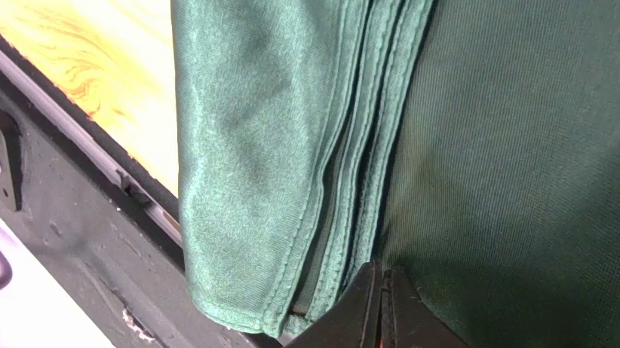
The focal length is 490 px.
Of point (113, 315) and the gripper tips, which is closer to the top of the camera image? the gripper tips
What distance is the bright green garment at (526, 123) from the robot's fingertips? approx. 6.5 centimeters
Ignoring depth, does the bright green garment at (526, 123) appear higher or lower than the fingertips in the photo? higher
